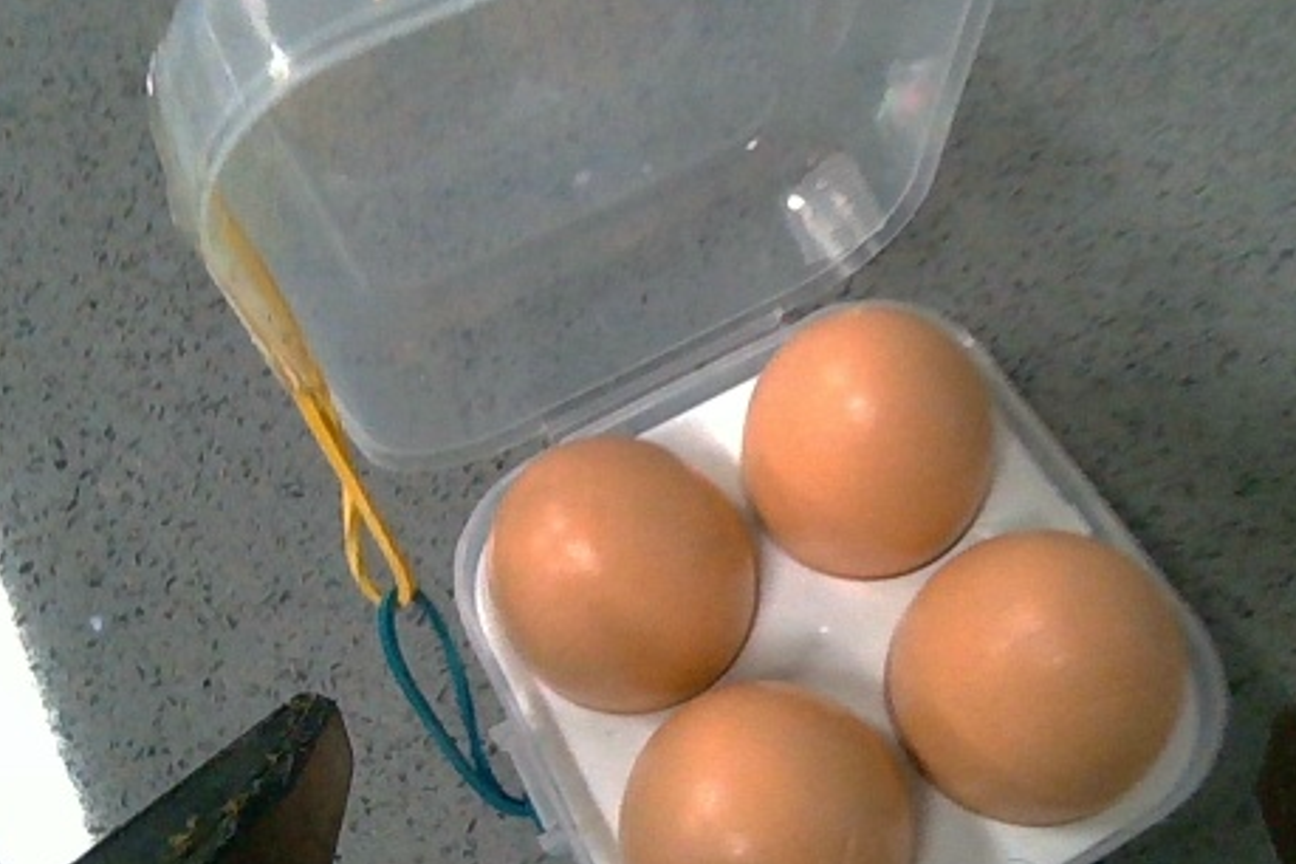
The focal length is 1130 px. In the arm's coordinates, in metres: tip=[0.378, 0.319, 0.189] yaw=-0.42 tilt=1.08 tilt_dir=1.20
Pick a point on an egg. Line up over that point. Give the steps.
Egg: at (763, 831)
Spot straight below the gripper: (785, 859)
Gap right in the image ≈ -0.003 m
Gap up in the image ≈ 0.003 m
Image right, in the arm's axes = (cos(yaw), sin(yaw)) = (cos(-0.42), sin(-0.42)) = (0.913, -0.408)
Image up, in the arm's axes = (-sin(yaw), cos(yaw)) = (0.408, 0.913)
Move = gap right × image right + gap up × image up = -0.003 × (0.913, -0.408) + 0.003 × (0.408, 0.913) = (-0.002, 0.004) m
Target = tip + move = (0.378, 0.319) + (-0.002, 0.004) = (0.376, 0.323) m
Distance to move = √((-0.002)² + 0.004²) = 0.004 m
Lined up to begin with (within 0.02 m)? 0.004 < 0.02, so yes
